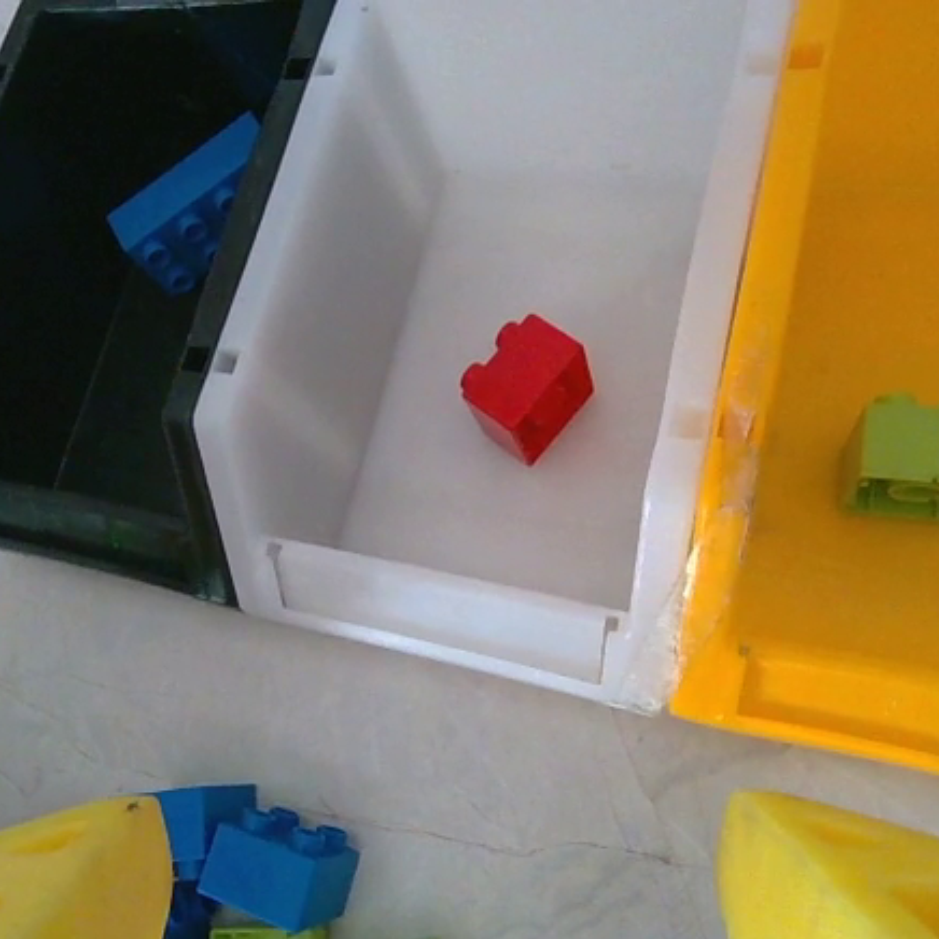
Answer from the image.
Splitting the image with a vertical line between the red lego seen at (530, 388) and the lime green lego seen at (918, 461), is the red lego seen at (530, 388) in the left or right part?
left
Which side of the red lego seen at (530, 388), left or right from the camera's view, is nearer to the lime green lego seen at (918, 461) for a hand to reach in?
right
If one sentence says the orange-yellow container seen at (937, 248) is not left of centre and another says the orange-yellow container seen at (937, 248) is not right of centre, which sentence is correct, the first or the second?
the first
